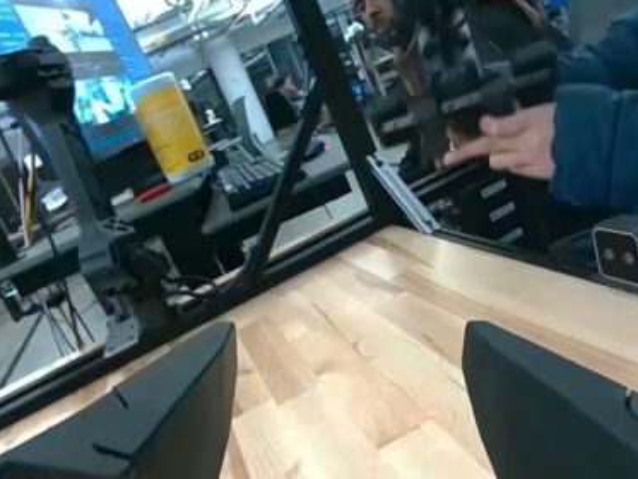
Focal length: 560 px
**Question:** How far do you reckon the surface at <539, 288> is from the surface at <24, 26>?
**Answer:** About 102.8 centimeters.

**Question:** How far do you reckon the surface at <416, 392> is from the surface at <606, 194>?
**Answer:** About 22.1 centimeters.

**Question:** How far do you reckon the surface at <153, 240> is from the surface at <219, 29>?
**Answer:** About 348.3 centimeters.

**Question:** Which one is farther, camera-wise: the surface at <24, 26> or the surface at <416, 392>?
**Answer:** The surface at <24, 26> lies farther out.

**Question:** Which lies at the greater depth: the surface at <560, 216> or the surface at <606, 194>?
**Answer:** The surface at <560, 216> lies farther out.

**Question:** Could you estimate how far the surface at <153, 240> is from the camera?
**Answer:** I'd say 108.6 centimeters.

